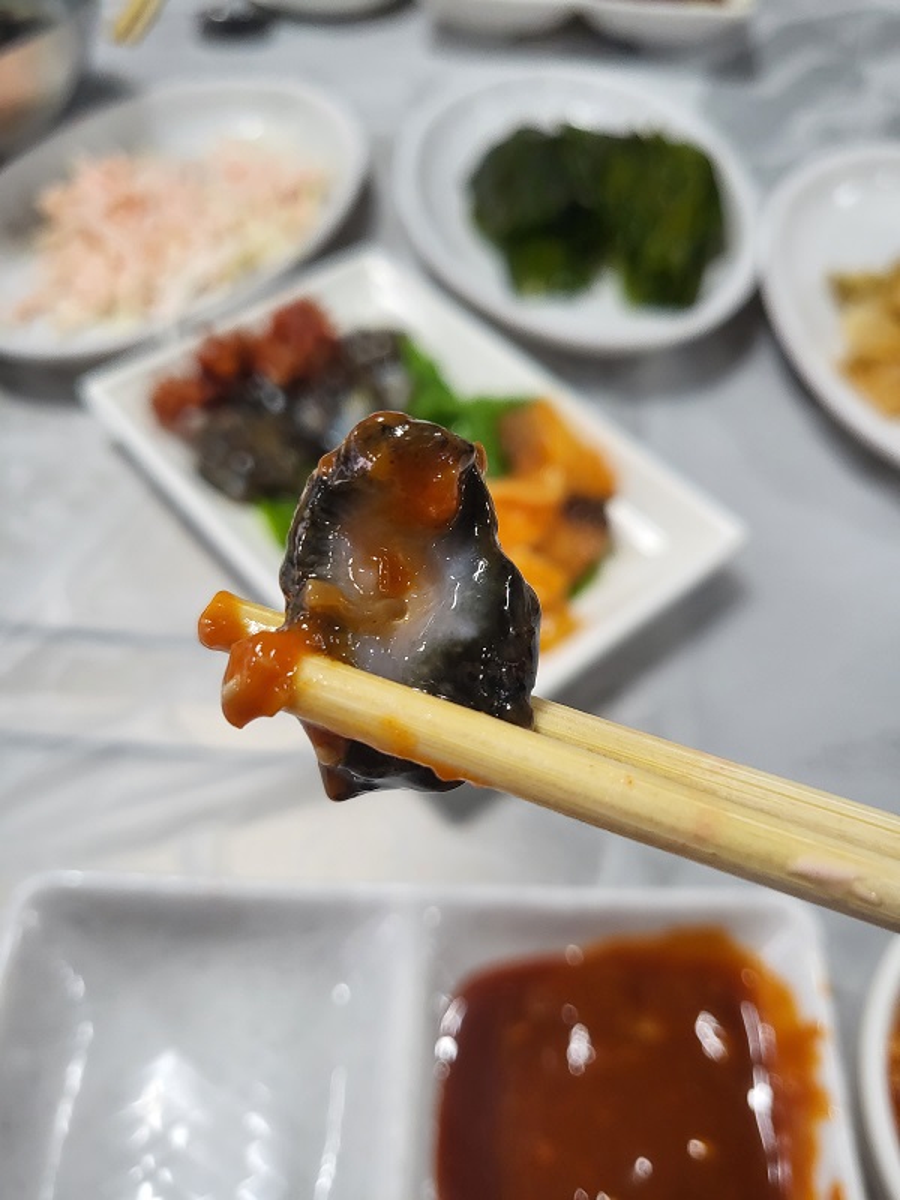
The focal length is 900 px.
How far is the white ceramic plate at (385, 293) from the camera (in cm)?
25.0
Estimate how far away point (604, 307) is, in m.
0.311
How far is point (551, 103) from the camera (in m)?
0.311
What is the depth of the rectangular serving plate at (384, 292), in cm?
25.0
